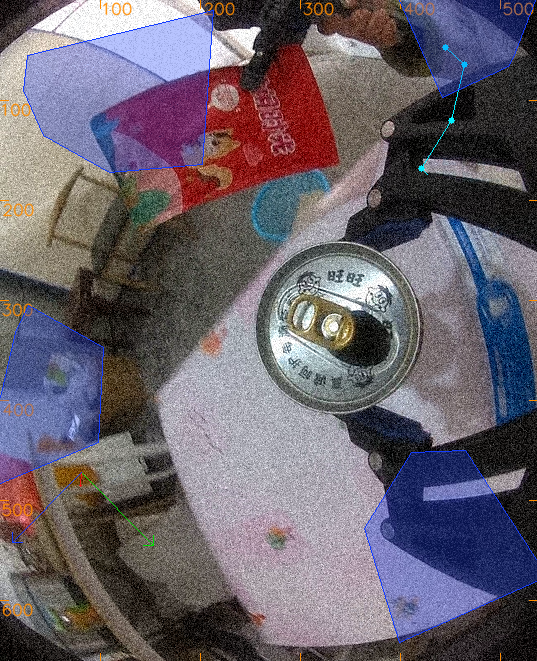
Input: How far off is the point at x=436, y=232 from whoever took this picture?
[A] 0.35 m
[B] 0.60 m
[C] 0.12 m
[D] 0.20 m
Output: [D] 0.20 m
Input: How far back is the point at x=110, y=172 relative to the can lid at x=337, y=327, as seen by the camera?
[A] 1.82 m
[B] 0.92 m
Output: [B] 0.92 m
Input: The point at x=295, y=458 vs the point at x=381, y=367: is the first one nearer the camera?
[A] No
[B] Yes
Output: [A] No
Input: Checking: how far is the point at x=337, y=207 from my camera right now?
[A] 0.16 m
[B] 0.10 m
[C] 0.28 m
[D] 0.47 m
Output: [C] 0.28 m
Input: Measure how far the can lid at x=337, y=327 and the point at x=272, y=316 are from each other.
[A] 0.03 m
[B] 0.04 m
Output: [A] 0.03 m
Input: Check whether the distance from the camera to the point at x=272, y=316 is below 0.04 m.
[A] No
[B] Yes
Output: [A] No
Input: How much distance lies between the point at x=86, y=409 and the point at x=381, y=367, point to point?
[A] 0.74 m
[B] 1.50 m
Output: [B] 1.50 m
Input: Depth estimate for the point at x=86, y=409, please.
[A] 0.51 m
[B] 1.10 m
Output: [B] 1.10 m
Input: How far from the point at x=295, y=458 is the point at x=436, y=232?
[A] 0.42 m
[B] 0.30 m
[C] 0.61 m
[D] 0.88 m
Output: [B] 0.30 m
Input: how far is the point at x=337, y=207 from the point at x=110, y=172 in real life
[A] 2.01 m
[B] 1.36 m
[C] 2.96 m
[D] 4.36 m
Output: [B] 1.36 m
